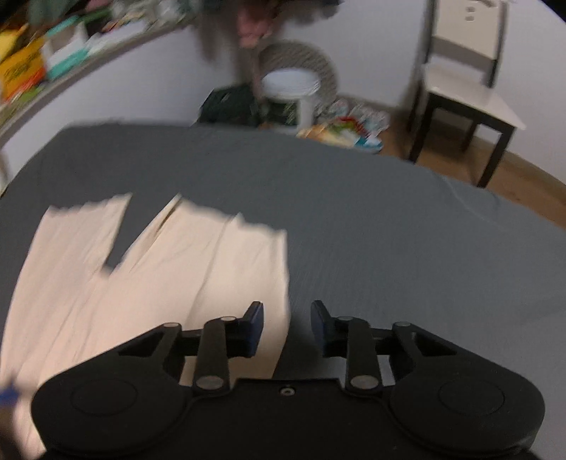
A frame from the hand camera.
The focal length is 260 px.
Next, the distance between the white bucket at [292, 96] and the garment at [149, 283]. In cm, please. Digits only.
=> 99.7
What's the depth to the spot at [281, 230] in cm? Digits only.
=> 27.0
Find the depth of the garment at [149, 283]. In cm, please. Digits only.
=> 24.0
The spot at [89, 236] is how far from the camera in cm? Digits only.
=> 27.6
Work out how far the white bucket at [292, 96] is from the camera's viewpoint. In cm, please. Digits only.
=> 97.0
Is the spot at [403, 260] located more distant from the camera compared to the spot at [156, 175]?
=> nope
Work out how far the spot at [156, 175] is from the spot at [403, 260]. In cm, please. Digits only.
=> 33.8
